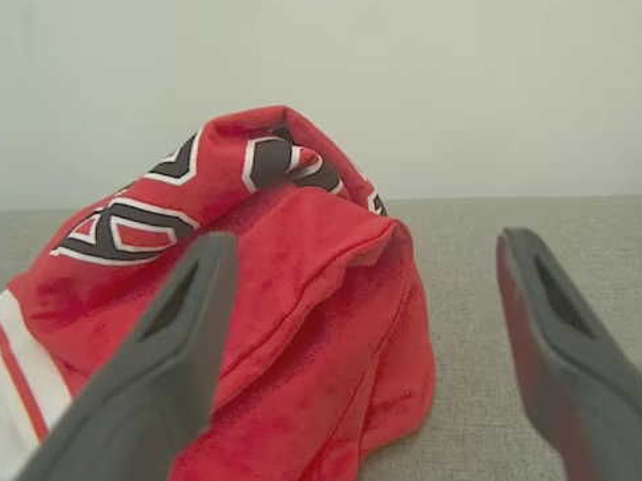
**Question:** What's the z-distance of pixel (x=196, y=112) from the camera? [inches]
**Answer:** around 25.9in

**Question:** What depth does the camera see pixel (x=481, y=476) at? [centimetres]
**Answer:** around 24.4cm

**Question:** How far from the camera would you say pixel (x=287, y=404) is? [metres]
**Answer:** around 0.219m

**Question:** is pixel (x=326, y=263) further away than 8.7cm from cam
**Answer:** yes

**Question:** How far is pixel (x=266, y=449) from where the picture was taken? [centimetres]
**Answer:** around 21.7cm

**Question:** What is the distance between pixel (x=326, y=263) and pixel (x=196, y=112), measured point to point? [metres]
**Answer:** around 0.485m

